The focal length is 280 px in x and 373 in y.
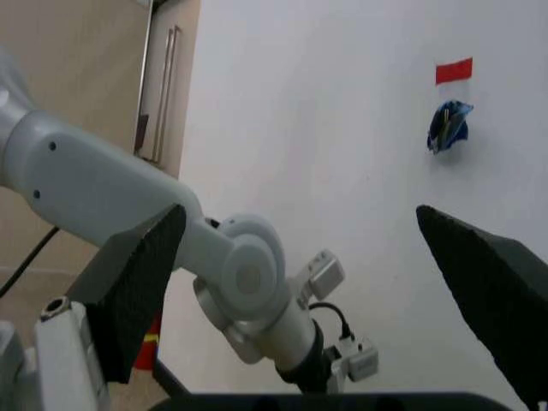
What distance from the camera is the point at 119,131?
1.922 m

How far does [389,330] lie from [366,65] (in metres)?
0.374

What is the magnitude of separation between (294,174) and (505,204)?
0.373m

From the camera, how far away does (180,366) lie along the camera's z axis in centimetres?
84.6

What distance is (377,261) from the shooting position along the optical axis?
0.496 meters

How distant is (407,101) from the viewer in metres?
0.489

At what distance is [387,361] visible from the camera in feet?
1.539

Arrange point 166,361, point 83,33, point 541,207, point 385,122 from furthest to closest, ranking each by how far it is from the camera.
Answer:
point 83,33 > point 166,361 > point 385,122 > point 541,207

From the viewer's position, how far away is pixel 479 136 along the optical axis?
16.38 inches

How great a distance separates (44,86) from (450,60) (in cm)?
207.2

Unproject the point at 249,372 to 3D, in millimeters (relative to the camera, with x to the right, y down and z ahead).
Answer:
(-51, 300, 672)

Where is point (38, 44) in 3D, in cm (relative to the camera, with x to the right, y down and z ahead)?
(-136.1, -71.7, 162.3)

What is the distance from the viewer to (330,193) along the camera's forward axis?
1.873ft

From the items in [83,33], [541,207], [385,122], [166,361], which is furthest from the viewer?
[83,33]

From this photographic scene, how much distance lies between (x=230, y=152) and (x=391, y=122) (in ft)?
1.423

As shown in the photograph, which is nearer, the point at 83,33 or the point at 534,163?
the point at 534,163

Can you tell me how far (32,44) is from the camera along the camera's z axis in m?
1.604

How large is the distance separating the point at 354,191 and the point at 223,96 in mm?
472

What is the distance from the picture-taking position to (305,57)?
64.4cm

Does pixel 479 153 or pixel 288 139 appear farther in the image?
pixel 288 139

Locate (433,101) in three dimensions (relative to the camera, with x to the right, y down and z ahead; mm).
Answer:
(273, -132, 461)

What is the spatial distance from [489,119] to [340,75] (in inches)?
10.64
